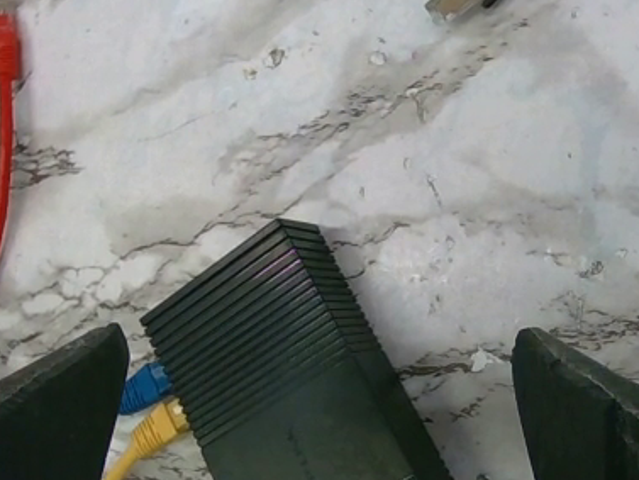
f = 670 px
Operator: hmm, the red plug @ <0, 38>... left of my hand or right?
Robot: left
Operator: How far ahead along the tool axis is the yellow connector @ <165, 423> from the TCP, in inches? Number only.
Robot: 1.1
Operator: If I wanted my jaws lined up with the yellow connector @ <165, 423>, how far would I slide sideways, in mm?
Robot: 58 left
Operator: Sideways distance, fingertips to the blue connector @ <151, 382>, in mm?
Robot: 64 left
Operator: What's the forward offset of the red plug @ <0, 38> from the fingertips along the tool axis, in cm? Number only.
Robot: 18.9
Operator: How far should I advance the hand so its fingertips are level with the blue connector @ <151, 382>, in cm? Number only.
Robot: 4.1
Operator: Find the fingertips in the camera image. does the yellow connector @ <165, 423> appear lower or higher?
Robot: lower
